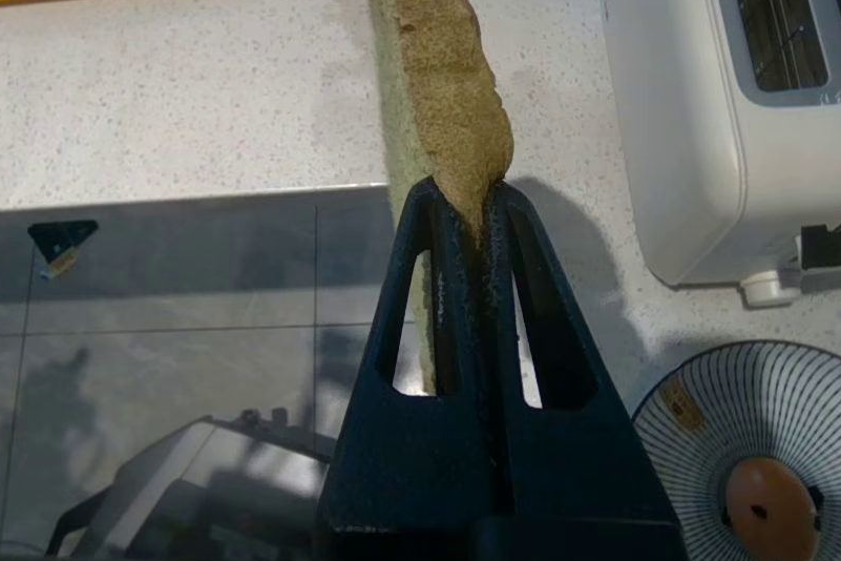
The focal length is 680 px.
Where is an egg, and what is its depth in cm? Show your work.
Position in the image: (772, 500)
Opposite edges: (736, 537), (808, 492)
Span in the image = sqrt((808 - 736)**2 + (537 - 492)**2) = 85 px
Real span ~ 4.4 cm
Depth = focal length * real span / span in the image = 680 * 4.4 / 85 = 35.2 cm
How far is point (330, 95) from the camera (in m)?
0.489
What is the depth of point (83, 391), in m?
1.306
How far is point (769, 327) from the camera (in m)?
0.418
